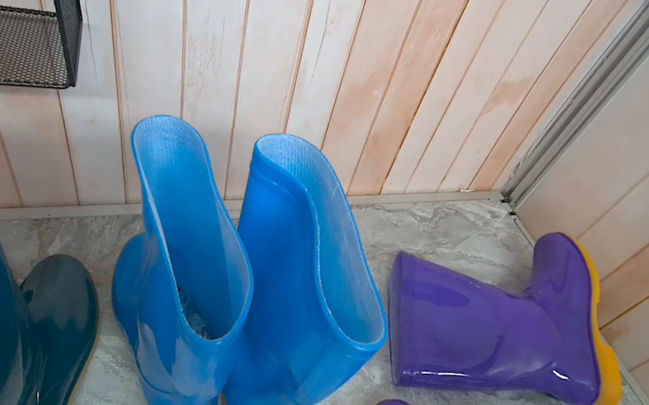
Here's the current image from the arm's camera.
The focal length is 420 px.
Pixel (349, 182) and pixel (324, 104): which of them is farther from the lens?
pixel (349, 182)
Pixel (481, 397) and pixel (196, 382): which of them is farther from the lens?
pixel (481, 397)
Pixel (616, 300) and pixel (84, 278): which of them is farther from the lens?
pixel (616, 300)
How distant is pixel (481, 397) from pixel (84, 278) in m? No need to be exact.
0.49
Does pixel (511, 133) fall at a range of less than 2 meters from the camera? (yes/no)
Yes.
